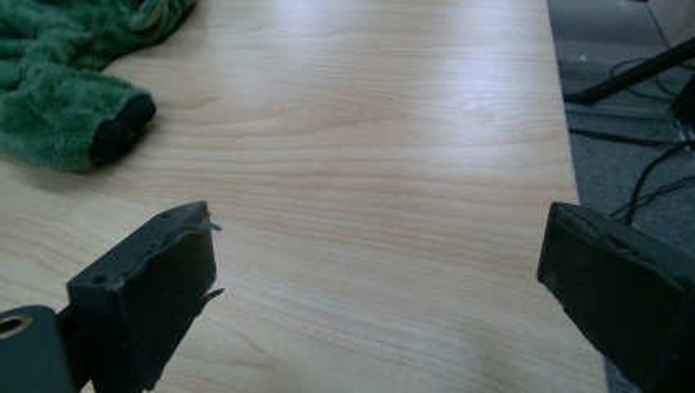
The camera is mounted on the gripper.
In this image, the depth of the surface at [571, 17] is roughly 162.4 centimetres.
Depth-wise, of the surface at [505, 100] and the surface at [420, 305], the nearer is the surface at [420, 305].
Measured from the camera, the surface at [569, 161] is 16.4 centimetres away.
